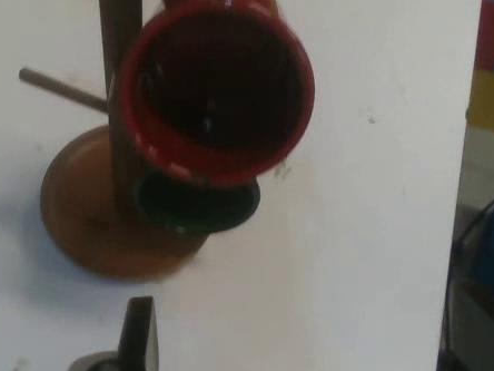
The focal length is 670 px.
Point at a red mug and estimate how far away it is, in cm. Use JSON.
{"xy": [216, 77], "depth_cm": 40.3}
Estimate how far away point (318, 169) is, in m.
0.622
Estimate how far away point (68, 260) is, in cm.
56.4
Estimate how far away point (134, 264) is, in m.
0.550
